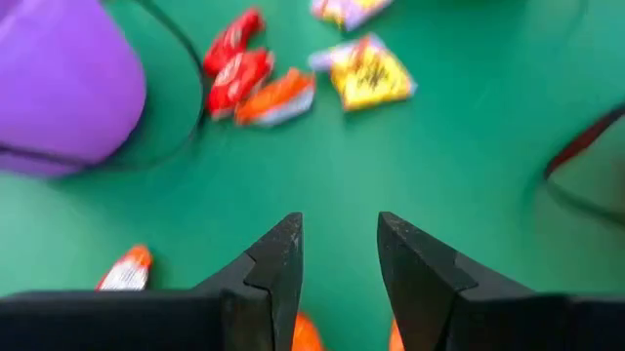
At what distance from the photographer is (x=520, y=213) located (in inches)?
8.99

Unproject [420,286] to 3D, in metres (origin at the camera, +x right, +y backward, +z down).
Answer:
(0.026, -0.075, 0.026)

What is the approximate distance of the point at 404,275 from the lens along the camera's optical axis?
0.274 feet

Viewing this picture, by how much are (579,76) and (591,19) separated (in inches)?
2.76

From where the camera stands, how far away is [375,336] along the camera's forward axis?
0.207 meters

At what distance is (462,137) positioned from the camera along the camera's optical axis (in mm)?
257

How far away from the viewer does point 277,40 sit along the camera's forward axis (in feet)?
1.054

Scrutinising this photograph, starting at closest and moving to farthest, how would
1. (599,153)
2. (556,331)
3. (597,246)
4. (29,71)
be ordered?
(556,331) → (29,71) → (597,246) → (599,153)

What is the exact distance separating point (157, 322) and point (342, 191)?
0.218 meters

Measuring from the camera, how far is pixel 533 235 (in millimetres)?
221

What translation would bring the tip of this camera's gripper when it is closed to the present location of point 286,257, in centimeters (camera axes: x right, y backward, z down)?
(-1.6, 3.8, 0.0)

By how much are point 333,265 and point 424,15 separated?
10.16 inches

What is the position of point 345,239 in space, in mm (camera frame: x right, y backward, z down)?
(24, -235, 48)

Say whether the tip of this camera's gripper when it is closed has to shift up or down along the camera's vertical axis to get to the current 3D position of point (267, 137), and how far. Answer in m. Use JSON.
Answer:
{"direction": "up", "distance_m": 0.050}

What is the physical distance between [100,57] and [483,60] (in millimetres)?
310

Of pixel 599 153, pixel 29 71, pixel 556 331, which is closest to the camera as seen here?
pixel 556 331

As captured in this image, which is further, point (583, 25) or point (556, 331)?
point (583, 25)

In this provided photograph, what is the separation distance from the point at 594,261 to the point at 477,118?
128mm

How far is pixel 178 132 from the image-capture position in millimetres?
290

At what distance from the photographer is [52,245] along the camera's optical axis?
25.8 centimetres

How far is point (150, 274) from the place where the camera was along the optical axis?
0.239m

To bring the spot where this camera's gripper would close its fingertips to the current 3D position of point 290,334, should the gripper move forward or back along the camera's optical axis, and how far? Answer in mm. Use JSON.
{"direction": "back", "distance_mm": 30}

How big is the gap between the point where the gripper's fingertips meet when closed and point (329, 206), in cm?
13.7

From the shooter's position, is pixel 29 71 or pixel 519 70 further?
pixel 519 70

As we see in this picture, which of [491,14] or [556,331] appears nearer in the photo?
[556,331]

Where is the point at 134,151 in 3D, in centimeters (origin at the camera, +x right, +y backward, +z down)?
(-16.1, -28.6, -2.1)

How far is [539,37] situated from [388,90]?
6.19 inches
